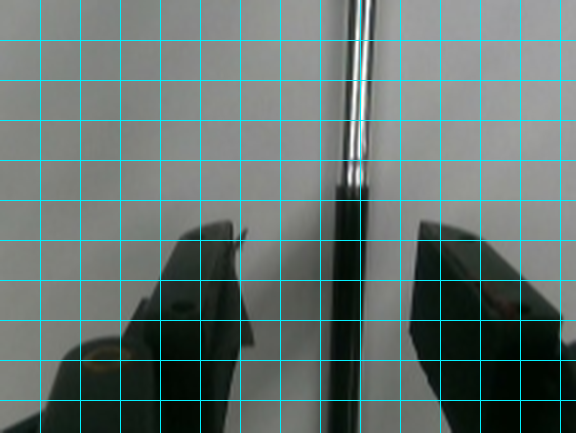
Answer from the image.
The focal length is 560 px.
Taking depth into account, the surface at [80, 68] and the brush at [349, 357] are 9 cm apart.
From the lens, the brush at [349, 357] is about 13 cm away.
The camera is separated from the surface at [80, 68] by 13 cm.
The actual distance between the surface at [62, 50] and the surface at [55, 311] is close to 6 cm.
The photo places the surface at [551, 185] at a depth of 13 cm.
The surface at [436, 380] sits 9 cm from the camera.
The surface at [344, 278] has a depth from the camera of 13 cm.
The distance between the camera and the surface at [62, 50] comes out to 12 cm.
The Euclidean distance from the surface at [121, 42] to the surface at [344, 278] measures 7 cm.
